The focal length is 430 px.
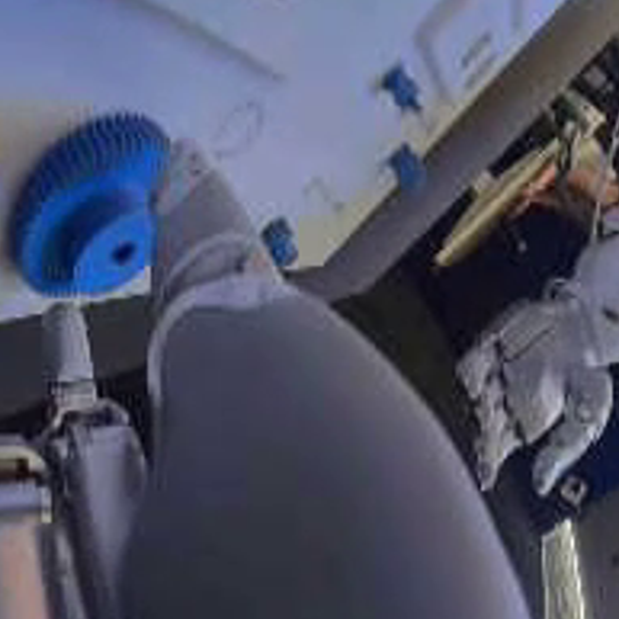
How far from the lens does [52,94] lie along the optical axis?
0.093 metres

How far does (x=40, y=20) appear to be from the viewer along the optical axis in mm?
77

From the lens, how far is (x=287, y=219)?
27.7 centimetres

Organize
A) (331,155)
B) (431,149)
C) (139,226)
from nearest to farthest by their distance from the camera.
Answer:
1. (139,226)
2. (331,155)
3. (431,149)

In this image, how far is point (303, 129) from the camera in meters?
0.205

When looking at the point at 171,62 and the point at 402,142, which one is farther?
the point at 402,142

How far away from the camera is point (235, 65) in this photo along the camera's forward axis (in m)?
0.139

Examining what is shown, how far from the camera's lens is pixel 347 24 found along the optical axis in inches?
6.28

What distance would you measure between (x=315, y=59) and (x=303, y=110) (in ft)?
0.092

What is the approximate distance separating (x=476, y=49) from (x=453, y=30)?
51 millimetres

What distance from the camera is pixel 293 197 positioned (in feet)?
0.848

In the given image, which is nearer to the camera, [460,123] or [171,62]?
[171,62]

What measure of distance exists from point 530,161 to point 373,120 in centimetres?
157.2

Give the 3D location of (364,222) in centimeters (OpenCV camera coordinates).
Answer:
(5.4, -6.8, 43.1)

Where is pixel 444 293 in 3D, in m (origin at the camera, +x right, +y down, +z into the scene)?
(0.819, -0.090, 2.641)

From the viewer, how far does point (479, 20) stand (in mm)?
229

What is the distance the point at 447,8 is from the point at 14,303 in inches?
8.85
